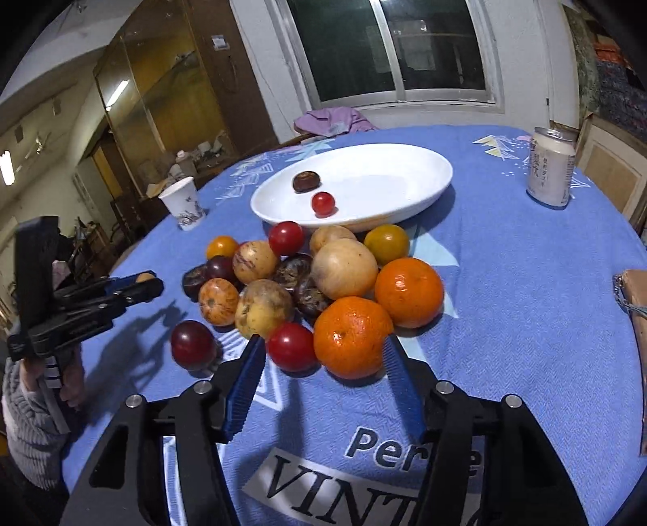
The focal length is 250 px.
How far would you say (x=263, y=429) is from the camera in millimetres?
129

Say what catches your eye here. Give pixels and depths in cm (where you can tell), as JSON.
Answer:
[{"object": "drink can", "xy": [551, 171]}, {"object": "mandarin", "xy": [351, 336], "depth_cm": 12.3}, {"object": "cherry tomato", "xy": [322, 202], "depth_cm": 26.2}, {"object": "red tomato", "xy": [290, 347], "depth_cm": 14.3}, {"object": "dark fruit", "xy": [306, 181], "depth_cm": 33.3}, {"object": "white oval plate", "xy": [439, 163], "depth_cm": 27.1}]

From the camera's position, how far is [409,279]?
0.463 ft

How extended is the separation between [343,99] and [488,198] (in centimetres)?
141.1

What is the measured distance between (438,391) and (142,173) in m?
2.203

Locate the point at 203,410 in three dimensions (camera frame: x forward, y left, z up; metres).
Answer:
(0.063, 0.038, -0.042)

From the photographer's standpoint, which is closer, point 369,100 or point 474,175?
point 474,175

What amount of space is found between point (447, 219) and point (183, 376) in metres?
0.291

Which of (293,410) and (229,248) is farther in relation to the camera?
(229,248)

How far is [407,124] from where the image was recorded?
44.35 inches

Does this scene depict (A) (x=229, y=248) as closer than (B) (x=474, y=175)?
Yes

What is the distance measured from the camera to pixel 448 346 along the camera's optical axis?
13.9 centimetres

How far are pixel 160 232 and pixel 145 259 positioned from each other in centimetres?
9.6

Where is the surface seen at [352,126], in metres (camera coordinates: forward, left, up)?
(0.972, -0.124, 0.674)

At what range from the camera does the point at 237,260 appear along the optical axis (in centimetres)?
20.6

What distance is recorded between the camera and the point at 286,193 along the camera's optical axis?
35.0cm

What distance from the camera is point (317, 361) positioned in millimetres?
150

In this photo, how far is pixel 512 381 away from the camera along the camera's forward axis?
0.105 meters
